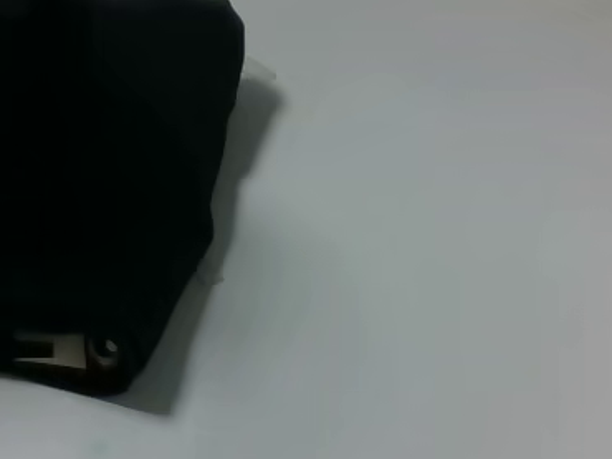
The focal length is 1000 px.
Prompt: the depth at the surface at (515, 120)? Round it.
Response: About 0.57 metres

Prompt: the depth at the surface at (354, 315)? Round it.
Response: About 0.47 metres

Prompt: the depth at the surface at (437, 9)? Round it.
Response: About 0.64 metres

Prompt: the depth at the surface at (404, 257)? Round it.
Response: About 0.50 metres

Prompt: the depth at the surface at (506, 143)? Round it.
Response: About 0.56 metres

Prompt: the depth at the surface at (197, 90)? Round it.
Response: About 0.50 metres

